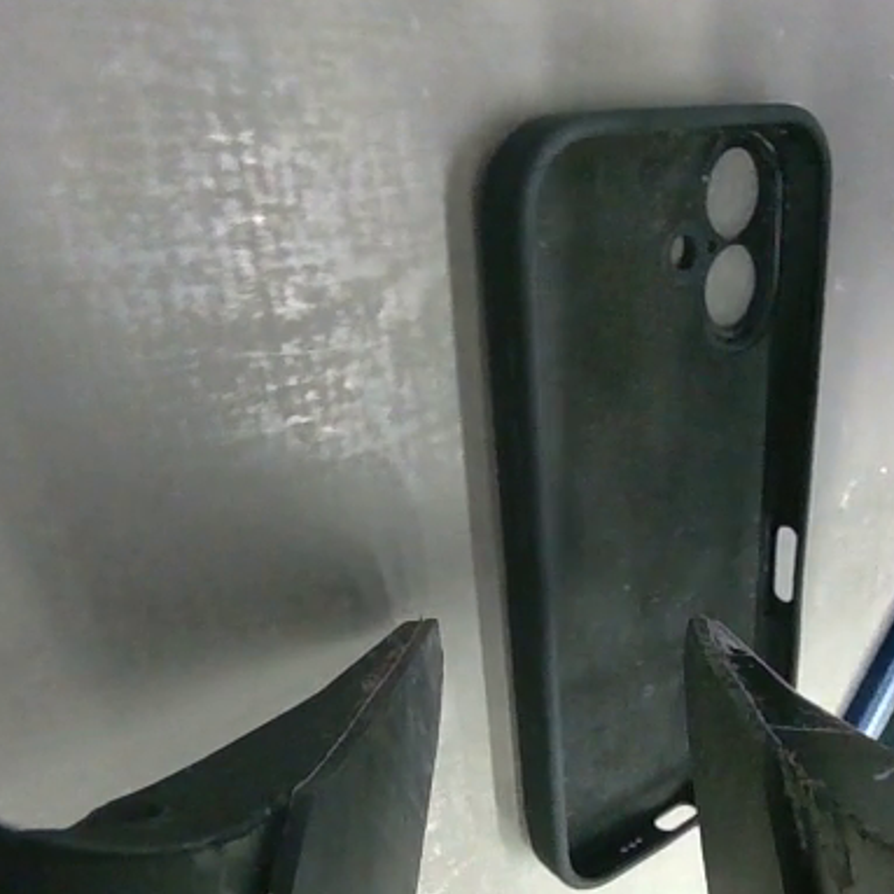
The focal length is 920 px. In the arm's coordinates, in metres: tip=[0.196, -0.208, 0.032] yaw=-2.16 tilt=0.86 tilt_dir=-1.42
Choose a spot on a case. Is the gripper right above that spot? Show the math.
Case: at (659, 482)
Spot straight below the gripper: (481, 603)
Offset right in the picture ≈ 0.042 m
Offset up in the picture ≈ 0.016 m
Picture right, in the arm's axes = (cos(yaw), sin(yaw)) = (cos(-2.16), sin(-2.16)) = (-0.556, -0.831)
Picture up, in the arm's axes = (-sin(yaw), cos(yaw)) = (0.831, -0.556)
Move = offset right × picture right + offset up × picture up = 0.042 × (-0.556, -0.831) + 0.016 × (0.831, -0.556) = (-0.010, -0.044) m
Goal = tip + move = (0.196, -0.208) + (-0.010, -0.044) = (0.186, -0.252) m
Distance to move = √((-0.010)² + (-0.044)²) = 0.045 m
Lined up (within 0.02 m)? 0.045 ≥ 0.02, so no
